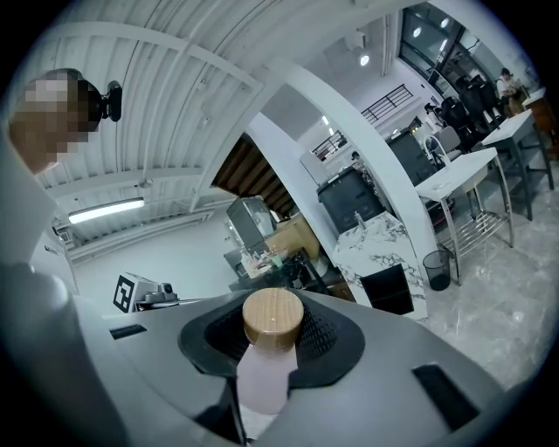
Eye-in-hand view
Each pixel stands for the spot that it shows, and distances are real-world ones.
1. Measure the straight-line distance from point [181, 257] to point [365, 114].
roughly 8.89 m
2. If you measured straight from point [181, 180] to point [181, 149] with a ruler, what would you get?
That's roughly 0.69 m.
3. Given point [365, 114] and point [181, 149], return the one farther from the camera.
Point [365, 114] is the farther one.
